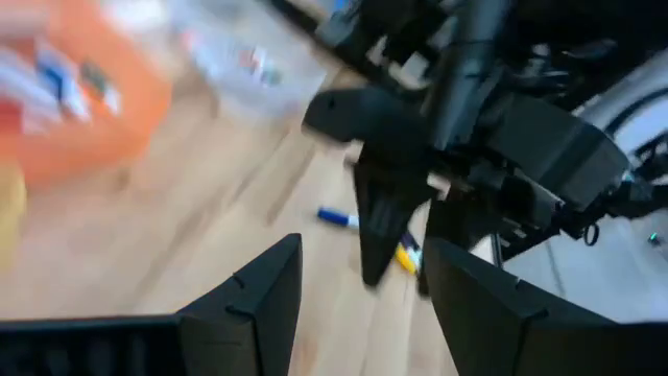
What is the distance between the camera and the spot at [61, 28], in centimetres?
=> around 32.7 centimetres
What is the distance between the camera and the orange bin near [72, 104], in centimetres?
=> around 28.3 centimetres
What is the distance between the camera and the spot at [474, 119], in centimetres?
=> around 18.1 centimetres
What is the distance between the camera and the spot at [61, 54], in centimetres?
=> around 31.3 centimetres
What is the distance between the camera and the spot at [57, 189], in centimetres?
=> around 24.6 centimetres
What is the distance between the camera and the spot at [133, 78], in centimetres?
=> around 32.5 centimetres
